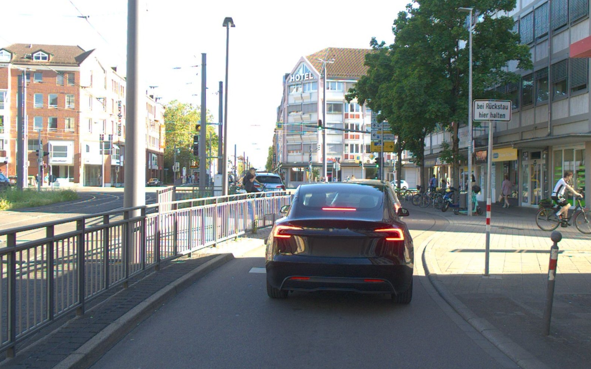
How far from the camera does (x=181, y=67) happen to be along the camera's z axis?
25.9 metres

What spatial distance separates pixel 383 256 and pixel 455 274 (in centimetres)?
327

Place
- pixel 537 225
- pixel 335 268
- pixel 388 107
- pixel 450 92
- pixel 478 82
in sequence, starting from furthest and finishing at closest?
pixel 388 107 → pixel 450 92 → pixel 478 82 → pixel 537 225 → pixel 335 268

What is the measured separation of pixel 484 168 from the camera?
3841 centimetres

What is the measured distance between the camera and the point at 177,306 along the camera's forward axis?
23.3 ft

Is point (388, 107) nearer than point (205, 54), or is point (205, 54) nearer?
point (205, 54)

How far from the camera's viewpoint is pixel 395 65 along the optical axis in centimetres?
3171

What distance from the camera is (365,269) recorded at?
678cm

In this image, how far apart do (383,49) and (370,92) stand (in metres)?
7.76

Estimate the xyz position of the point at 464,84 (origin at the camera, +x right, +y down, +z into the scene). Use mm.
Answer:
(7794, -4381, 27494)

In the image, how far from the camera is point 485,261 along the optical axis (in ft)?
36.1

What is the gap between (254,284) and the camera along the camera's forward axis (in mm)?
8636

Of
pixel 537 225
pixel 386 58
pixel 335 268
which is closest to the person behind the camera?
pixel 335 268

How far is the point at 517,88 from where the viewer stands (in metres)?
33.0

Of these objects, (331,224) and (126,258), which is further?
(126,258)

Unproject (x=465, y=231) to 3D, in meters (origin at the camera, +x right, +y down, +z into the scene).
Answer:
(4.95, 1.29, 17.41)

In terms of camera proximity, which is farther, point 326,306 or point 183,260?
point 183,260

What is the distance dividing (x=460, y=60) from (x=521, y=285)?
20.5m

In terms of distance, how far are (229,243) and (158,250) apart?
3.61 m

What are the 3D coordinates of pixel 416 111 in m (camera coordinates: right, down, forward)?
(5.69, -3.24, 28.06)

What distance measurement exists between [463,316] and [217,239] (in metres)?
6.01

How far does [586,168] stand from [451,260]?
17.6 m

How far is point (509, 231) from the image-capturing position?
17492 mm
